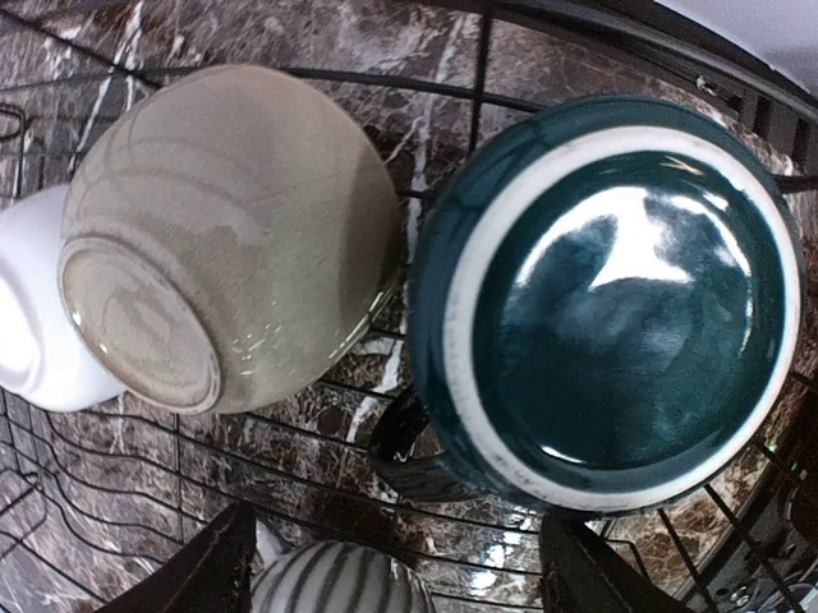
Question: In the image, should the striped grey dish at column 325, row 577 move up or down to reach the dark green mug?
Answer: Up.

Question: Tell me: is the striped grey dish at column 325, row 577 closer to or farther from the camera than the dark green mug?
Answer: Farther.

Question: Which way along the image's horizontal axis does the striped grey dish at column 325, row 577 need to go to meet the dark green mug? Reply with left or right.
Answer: Right.

